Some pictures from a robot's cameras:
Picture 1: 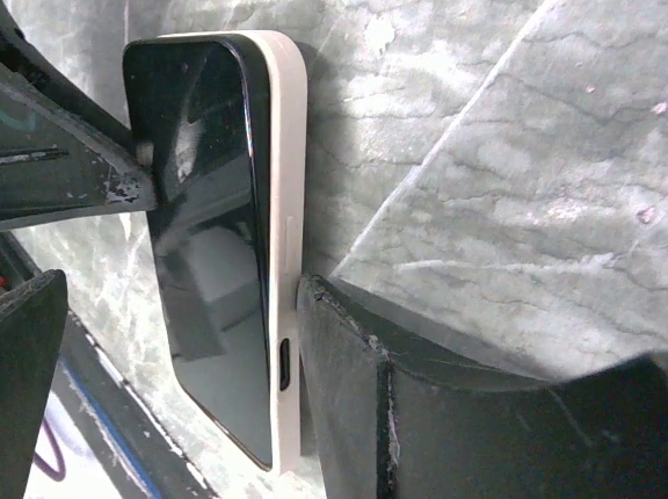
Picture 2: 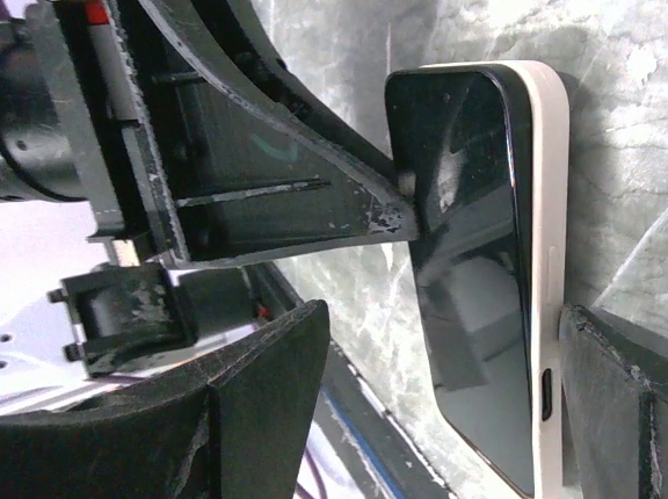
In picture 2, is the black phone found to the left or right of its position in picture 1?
Right

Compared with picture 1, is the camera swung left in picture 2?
Yes

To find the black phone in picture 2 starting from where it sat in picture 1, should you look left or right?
Right

